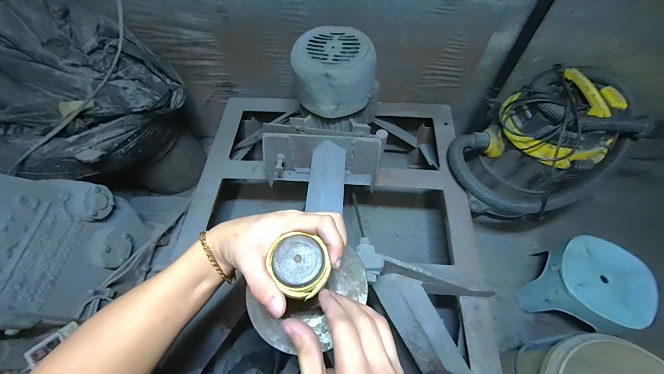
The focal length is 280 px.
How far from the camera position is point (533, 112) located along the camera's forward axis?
70.0 cm

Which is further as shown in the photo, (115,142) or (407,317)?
(115,142)

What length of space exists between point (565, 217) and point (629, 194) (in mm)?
243

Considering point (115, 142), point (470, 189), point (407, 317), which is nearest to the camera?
point (407, 317)

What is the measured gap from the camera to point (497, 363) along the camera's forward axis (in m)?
0.552

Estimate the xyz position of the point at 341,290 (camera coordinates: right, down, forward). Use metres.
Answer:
(0.011, 0.122, 0.331)

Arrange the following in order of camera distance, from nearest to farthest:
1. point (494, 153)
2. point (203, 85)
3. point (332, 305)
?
point (332, 305) → point (494, 153) → point (203, 85)

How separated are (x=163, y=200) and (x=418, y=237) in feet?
2.812

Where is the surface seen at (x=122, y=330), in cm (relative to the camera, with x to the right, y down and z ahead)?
(-18.9, 12.9, 25.3)

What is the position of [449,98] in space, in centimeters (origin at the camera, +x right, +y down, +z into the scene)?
(37.0, -27.6, 88.0)

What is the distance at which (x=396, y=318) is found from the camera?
1.721 ft

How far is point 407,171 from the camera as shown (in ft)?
2.585

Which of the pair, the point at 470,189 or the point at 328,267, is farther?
the point at 470,189

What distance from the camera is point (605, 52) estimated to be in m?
0.747

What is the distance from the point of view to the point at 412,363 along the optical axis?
1.797 feet

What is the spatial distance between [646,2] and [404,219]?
2.566 ft

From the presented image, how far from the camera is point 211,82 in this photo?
908 millimetres

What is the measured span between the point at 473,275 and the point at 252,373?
0.498 metres

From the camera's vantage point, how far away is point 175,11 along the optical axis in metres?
0.725

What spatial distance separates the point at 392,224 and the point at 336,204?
1.394 feet

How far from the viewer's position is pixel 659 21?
0.675 m

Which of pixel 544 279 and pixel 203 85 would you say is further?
pixel 203 85

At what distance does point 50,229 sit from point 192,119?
61.6 centimetres
